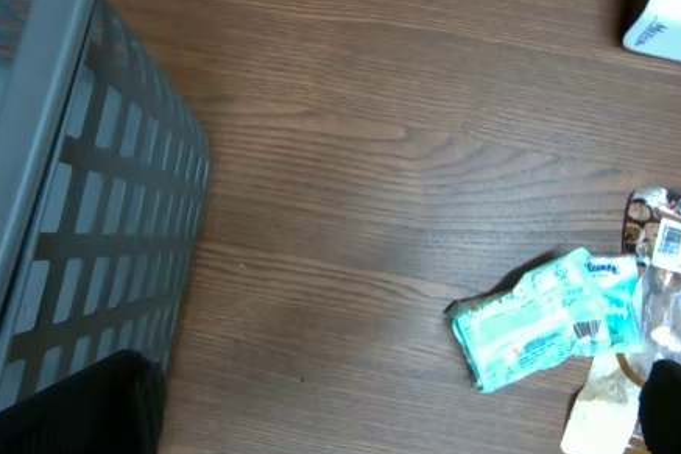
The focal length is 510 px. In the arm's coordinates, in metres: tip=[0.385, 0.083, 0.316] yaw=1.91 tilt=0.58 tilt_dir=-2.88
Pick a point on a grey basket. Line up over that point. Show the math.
Grey basket: pixel (55, 144)
Where the gripper would land: (377, 290)
Error right in the picture ≈ -0.104 m
Error up in the picture ≈ 0.058 m
Picture right, in the arm's axes = (cos(yaw), sin(yaw)) = (cos(1.91), sin(1.91)) = (-0.333, 0.943)
Picture up, in the arm's axes = (-sin(yaw), cos(yaw)) = (-0.943, -0.333)
Move = error right × picture right + error up × picture up = -0.104 × (-0.333, 0.943) + 0.058 × (-0.943, -0.333) = (-0.020, -0.117) m
New position = tip + move = (0.385, 0.083) + (-0.020, -0.117) = (0.365, -0.034) m
Length of the move = √((-0.020)² + (-0.117)²) = 0.119 m
Lined up before the move (within 0.02 m)? 0.119 ≥ 0.02, so no
